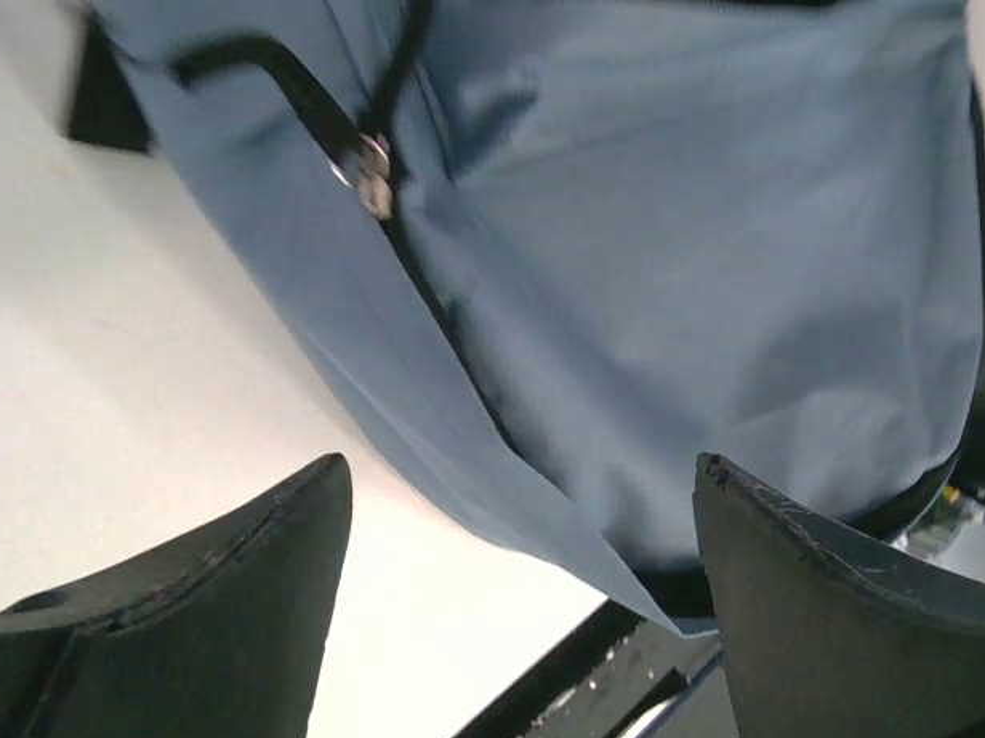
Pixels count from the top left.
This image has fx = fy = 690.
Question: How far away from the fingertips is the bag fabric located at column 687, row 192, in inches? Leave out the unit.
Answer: 5.5

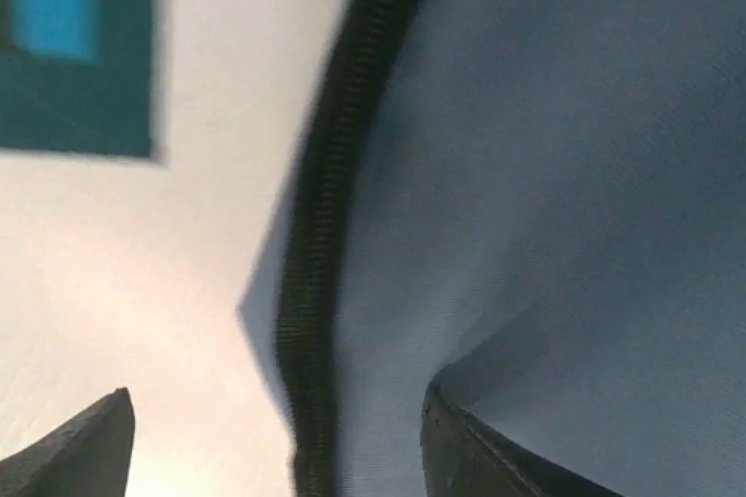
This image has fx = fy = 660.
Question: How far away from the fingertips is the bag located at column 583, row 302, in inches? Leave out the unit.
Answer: 3.4

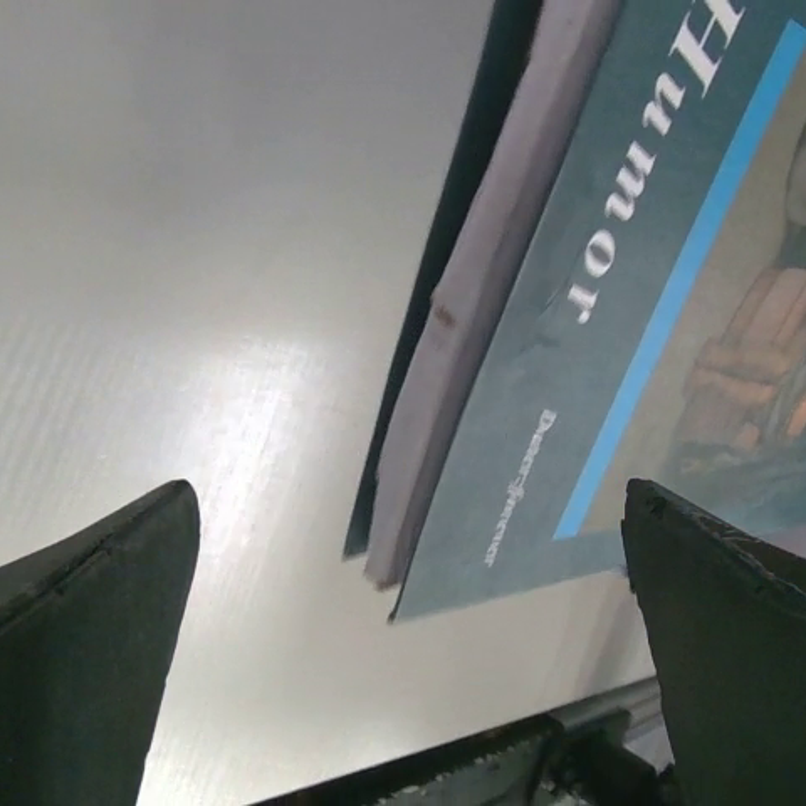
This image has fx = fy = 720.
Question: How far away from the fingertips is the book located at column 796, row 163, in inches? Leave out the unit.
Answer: 5.8

